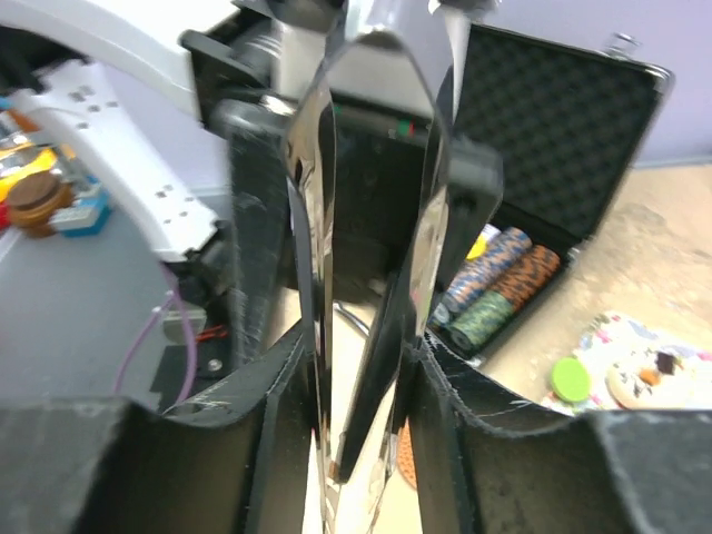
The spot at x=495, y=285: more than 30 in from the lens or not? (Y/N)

N

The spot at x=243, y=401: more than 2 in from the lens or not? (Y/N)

Y

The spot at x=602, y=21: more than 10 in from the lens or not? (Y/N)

Y

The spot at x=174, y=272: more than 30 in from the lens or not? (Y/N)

N

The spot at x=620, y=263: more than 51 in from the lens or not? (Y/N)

N

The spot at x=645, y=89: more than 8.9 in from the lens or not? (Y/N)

Y

